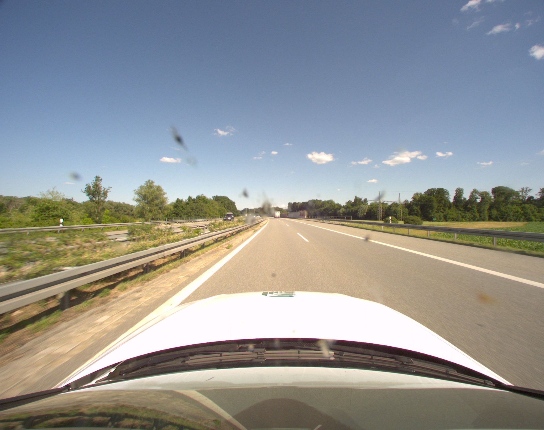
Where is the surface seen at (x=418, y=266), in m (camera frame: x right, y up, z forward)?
(4.02, -1.48, 5.76)

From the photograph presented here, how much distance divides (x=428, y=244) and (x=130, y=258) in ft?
38.5

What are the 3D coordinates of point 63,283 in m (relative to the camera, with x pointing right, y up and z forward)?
(-2.99, -0.97, 2.88)

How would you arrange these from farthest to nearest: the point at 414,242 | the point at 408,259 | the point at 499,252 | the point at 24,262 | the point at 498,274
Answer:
the point at 414,242 > the point at 499,252 > the point at 408,259 > the point at 498,274 > the point at 24,262

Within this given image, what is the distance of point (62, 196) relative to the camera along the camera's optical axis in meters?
24.6

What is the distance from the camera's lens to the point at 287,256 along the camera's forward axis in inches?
295

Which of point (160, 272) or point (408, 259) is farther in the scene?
point (408, 259)

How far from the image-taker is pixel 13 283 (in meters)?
2.38

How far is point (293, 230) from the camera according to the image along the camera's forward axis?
2046 cm

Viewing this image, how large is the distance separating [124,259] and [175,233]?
11.9 ft

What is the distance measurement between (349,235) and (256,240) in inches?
277

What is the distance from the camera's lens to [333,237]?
1372 cm

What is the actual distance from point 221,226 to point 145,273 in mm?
9580

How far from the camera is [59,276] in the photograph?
281 centimetres

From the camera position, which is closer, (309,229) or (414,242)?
(414,242)

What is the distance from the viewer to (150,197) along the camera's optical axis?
213 ft

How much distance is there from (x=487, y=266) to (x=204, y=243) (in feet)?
32.5

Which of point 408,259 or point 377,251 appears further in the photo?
point 377,251

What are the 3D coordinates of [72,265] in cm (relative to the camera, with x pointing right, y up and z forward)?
(-323, -81, 323)

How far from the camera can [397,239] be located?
12062mm

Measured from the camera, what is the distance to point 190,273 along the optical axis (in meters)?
5.69

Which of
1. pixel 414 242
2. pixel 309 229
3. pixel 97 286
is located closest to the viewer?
pixel 97 286

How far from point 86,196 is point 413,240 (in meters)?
95.0
